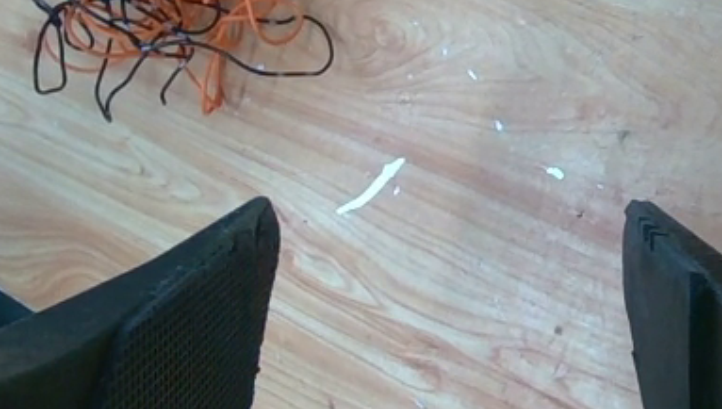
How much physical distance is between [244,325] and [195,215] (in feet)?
0.729

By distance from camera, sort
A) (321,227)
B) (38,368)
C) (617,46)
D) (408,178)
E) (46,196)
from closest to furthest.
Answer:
(38,368) → (617,46) → (408,178) → (321,227) → (46,196)

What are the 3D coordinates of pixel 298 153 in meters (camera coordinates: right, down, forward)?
(-0.023, -0.020, 0.321)

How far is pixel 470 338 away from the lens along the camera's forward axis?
0.278 metres

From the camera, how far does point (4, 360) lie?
0.084 metres

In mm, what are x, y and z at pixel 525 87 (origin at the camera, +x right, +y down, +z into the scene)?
(56, -40, 269)

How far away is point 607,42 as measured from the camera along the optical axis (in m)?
0.252

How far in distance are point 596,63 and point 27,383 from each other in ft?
0.709

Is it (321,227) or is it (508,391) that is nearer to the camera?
(508,391)

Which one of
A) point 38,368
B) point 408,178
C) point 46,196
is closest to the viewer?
point 38,368

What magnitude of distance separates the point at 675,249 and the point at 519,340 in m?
0.161

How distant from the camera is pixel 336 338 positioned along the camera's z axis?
0.308 meters

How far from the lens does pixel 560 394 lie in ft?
0.851

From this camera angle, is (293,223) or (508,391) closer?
(508,391)

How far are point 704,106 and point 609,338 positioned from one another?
0.256 feet

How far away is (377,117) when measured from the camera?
0.989 ft

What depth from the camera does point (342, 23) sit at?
0.312 meters

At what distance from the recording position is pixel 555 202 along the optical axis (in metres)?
0.262

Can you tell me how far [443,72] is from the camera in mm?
286

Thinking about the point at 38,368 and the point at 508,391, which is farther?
the point at 508,391

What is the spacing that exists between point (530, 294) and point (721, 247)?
0.209ft

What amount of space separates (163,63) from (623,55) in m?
0.204

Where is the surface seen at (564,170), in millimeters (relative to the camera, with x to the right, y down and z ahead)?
(67, -11, 260)
